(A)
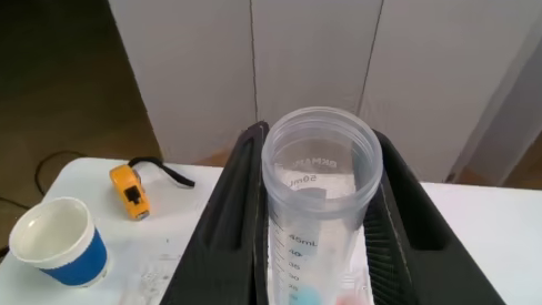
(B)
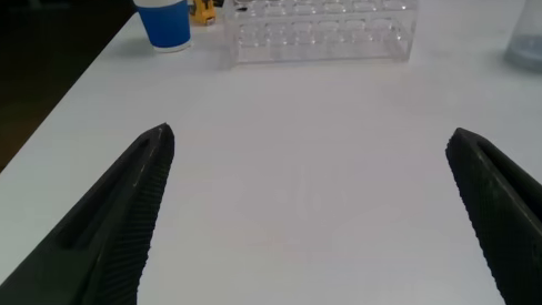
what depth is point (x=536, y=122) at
The depth is 34.8 cm.
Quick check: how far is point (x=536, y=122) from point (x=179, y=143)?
I'd say 35.4 cm.
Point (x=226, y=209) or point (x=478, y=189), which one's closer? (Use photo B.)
Point (x=478, y=189), by the look of it.
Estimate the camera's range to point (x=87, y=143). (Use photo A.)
162.6 cm, roughly.
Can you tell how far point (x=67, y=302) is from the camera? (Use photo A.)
I'd estimate 40.9 cm.
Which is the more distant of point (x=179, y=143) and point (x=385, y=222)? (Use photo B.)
I'd go with point (x=179, y=143).
